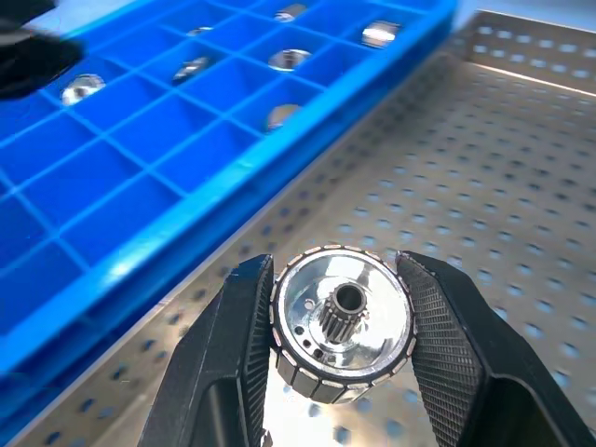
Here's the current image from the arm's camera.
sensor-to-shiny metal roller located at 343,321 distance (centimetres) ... 8.4
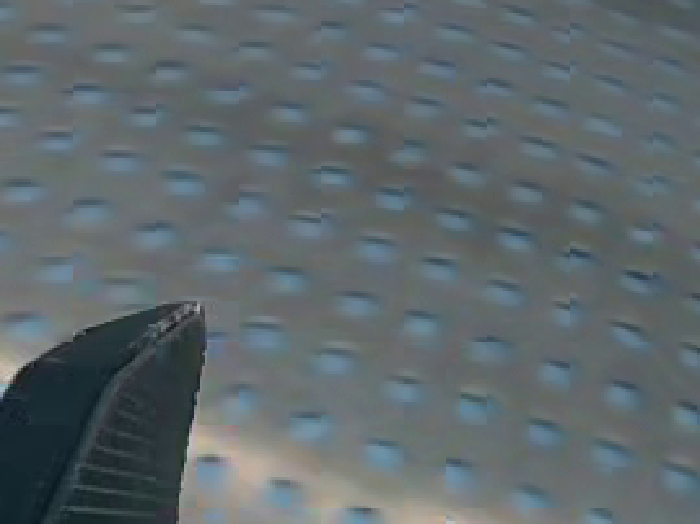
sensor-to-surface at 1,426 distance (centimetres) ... 7.5
